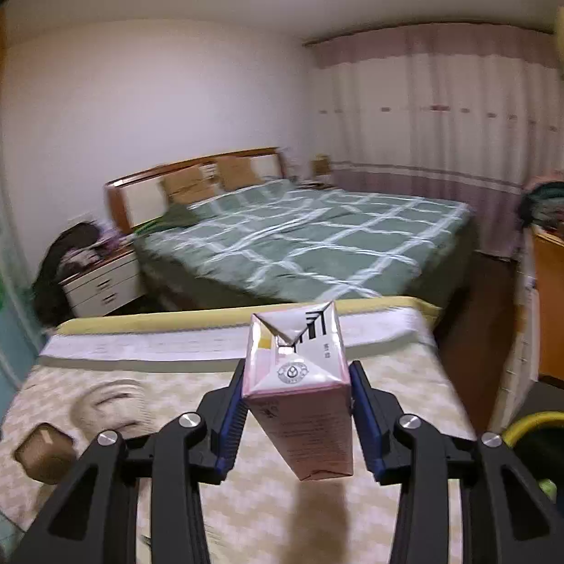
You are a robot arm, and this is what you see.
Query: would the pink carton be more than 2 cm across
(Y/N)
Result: Y
